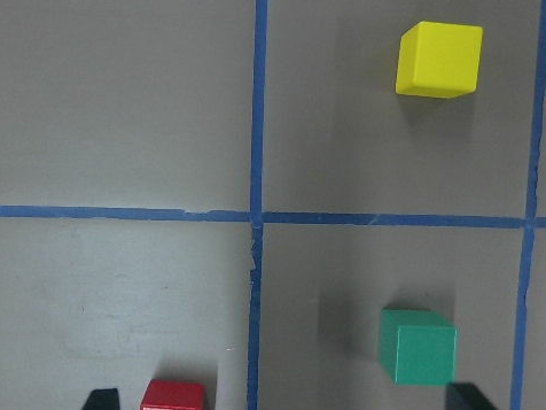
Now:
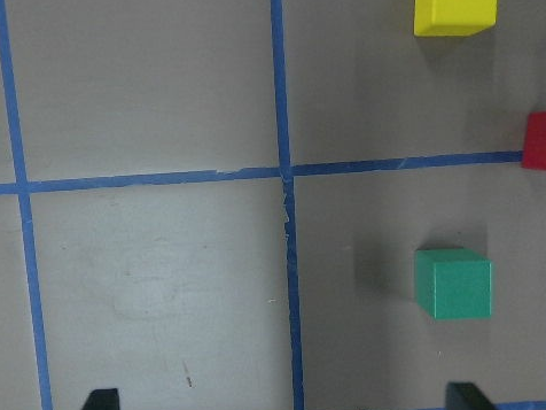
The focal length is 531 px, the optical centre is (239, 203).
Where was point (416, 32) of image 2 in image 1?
[398, 90]
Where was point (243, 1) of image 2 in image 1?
[227, 43]
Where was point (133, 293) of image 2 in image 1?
[87, 330]
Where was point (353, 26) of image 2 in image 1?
[336, 78]
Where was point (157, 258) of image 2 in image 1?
[115, 296]
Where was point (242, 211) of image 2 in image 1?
[208, 254]
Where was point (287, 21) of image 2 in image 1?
[269, 66]
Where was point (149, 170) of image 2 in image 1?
[116, 204]
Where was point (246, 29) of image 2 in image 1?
[227, 70]
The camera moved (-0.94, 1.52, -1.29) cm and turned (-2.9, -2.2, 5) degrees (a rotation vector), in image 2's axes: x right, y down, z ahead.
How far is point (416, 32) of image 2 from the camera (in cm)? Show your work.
In image 1: (398, 90)
Lens distortion: small
Without the rotation = (398, 90) rotated by (2.9, 2.2, -5) degrees = (411, 45)
Disparity in y = 45 - 32 = 13 px
Pixels from centre = 45 - 203 = -158 px
Depth = (focal length * move down - pixels from centre * move ahead) / disparity = (531 * 1.52 - (-158) * (-1.29)) / 13 = (807.12 - 203.82) / 13 = 603.3 / 13 = 46.4 cm
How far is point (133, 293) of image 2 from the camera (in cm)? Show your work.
In image 1: (87, 330)
Lens distortion: small
Without the rotation = (87, 330) rotated by (2.9, 2.2, -5) degrees = (121, 312)
Disparity in y = 312 - 293 = 19 px
Pixels from centre = 312 - 203 = 109 px
Depth = (focal length * move down - pixels from centre * move ahead) / disparity = (531 * 1.52 - 109 * (-1.29)) / 19 = (807.12 - (-140.61)) / 19 = 947.73 / 19 = 49.9 cm
